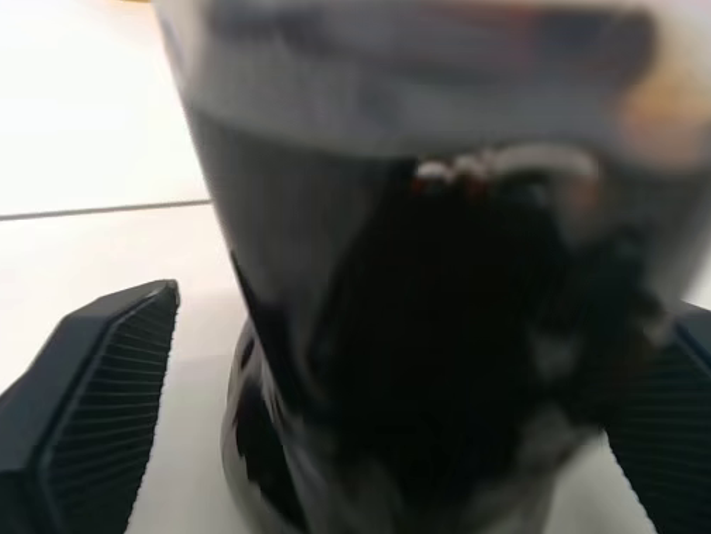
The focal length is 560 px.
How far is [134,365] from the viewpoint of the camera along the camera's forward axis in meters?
0.08

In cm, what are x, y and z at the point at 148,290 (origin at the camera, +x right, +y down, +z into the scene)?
(-3.4, 0.4, 9.0)

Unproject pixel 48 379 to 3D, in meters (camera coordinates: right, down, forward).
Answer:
(-0.036, 0.013, 0.065)

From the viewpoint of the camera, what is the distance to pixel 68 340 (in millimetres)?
71

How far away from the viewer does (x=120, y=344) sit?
0.244 feet

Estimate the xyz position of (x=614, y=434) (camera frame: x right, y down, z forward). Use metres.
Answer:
(0.040, 0.026, 0.089)

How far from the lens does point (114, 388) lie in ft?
0.23

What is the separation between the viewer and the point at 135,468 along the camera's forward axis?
0.08 meters

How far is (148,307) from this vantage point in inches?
3.32

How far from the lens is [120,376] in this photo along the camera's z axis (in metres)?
0.07

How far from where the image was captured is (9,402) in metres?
0.06

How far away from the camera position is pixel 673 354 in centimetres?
7.6
